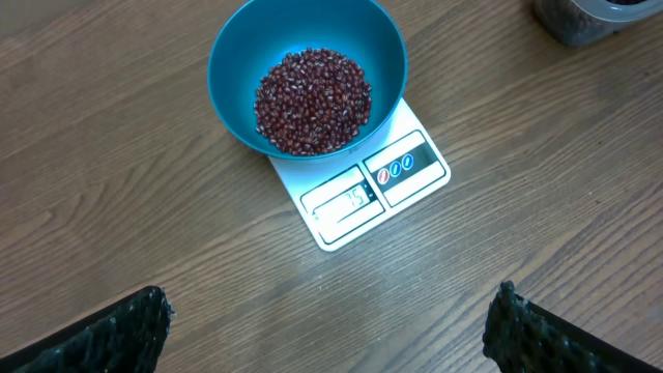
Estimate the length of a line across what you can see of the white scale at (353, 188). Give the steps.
Physical span ≈ 15.0 cm
Opposite edges: (297, 207), (427, 134)
Apparent span = √((427 − 297)² + (207 − 134)²) = 149 px
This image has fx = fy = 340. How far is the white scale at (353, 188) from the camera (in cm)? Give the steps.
Distance = focal length × physical span / apparent span = 340 × 15.0 / 149 = 34.2 cm
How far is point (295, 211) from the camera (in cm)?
35.3
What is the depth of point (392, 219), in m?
0.345
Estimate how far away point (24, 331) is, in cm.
34.0
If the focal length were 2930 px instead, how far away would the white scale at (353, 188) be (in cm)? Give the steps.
Distance = focal length × physical span / apparent span = 2930 × 15.0 / 149 = 295.0 cm
